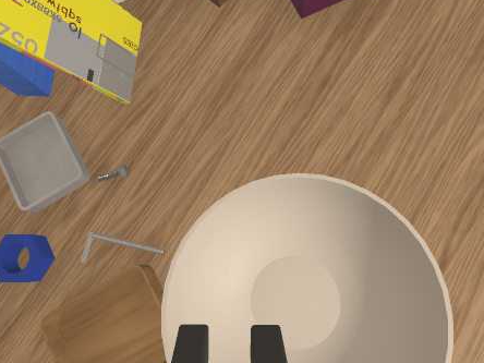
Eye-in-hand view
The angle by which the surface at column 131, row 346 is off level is 0°.
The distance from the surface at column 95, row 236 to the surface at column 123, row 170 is 6 centimetres.
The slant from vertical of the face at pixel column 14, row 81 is 0°.
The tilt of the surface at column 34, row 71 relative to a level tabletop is 90°.
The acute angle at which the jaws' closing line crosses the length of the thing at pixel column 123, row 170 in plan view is 17°.
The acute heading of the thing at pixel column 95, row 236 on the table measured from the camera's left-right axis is 13°.
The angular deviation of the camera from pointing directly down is 14°.
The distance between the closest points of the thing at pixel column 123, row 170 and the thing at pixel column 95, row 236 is 4 centimetres.
